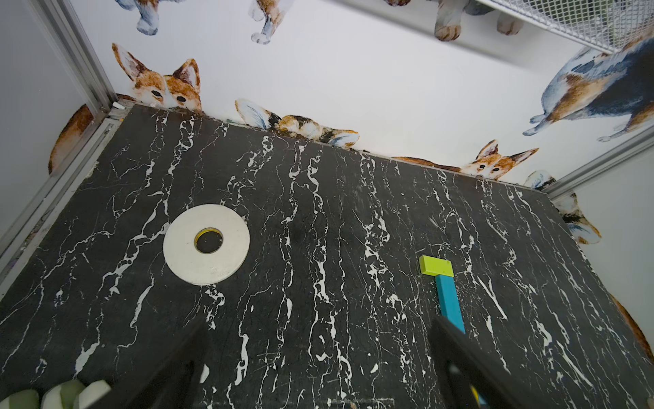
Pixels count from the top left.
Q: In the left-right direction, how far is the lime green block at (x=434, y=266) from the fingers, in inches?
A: right: 8.4
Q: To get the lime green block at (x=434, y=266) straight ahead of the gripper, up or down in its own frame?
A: down
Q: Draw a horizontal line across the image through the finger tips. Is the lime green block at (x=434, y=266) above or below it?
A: above
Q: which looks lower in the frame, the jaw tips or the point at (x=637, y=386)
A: the point at (x=637, y=386)
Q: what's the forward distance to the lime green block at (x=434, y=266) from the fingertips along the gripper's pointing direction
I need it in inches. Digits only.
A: 10.4
